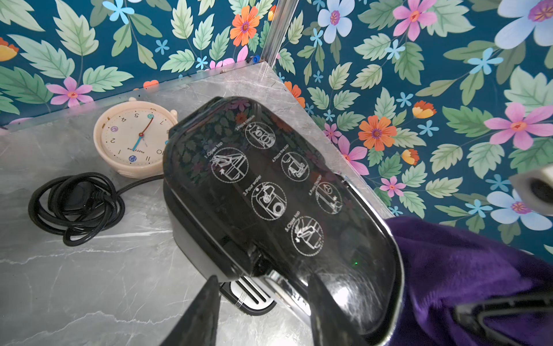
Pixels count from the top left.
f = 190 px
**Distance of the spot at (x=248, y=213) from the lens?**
Around 116 mm.

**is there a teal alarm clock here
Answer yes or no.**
No.

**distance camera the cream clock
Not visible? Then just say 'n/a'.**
Around 319 mm.

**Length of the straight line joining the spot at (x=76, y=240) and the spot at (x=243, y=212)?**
Around 269 mm.

